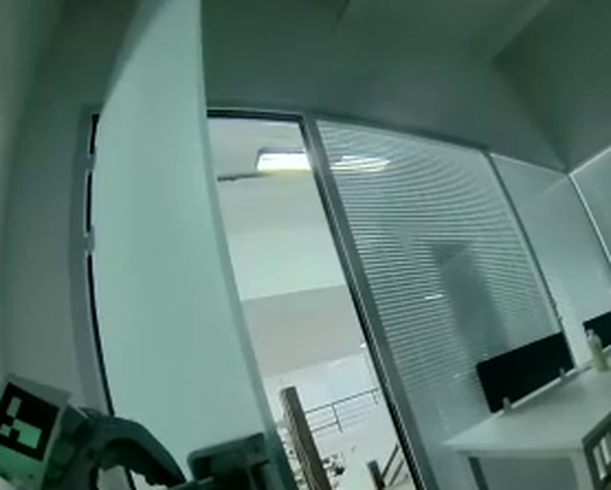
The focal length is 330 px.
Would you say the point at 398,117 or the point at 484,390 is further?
the point at 398,117

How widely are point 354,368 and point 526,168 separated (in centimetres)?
268.6

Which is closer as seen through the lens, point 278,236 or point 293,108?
point 293,108

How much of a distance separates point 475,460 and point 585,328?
130.7 centimetres

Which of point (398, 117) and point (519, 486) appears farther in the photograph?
point (398, 117)

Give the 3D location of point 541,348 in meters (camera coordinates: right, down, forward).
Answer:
(1.173, 0.471, 1.318)

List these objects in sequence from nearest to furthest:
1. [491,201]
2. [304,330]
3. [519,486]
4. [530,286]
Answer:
[519,486]
[530,286]
[491,201]
[304,330]

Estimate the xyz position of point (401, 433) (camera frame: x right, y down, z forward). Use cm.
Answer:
(31.7, 66.6, 100.8)

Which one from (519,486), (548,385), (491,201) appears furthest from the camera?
(491,201)

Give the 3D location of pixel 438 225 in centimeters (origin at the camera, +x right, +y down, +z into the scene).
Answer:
(63.5, -11.8, 155.8)

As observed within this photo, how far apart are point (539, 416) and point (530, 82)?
3146 mm

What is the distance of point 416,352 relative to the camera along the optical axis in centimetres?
118.1

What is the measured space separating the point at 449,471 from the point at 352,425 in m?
2.77

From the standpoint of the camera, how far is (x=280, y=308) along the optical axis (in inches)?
133.31

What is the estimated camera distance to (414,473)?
94.0 centimetres

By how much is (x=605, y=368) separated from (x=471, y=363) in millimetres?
676

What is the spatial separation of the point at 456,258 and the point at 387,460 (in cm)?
312.8

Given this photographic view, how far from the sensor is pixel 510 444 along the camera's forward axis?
70.2 cm

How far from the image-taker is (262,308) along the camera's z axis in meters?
3.34

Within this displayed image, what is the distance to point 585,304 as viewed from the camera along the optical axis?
1672 millimetres

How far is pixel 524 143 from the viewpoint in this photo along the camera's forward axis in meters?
2.30

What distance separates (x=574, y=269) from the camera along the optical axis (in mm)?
1797

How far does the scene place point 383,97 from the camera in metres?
1.89
